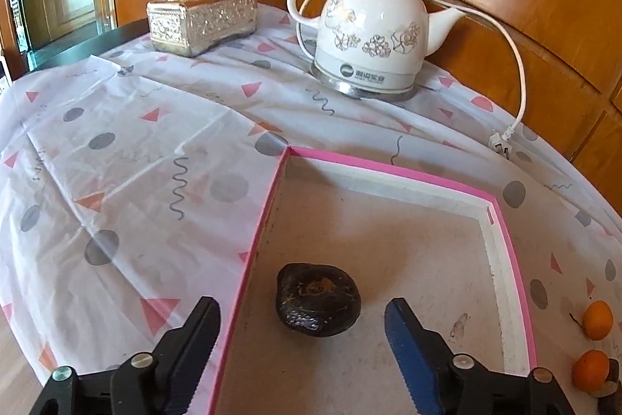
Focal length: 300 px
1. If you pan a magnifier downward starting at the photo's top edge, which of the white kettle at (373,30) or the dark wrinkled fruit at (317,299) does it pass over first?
The white kettle.
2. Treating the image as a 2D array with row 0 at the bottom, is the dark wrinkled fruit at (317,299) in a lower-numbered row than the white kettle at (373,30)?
Yes.
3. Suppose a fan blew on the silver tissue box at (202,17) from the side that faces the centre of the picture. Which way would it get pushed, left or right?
Left.
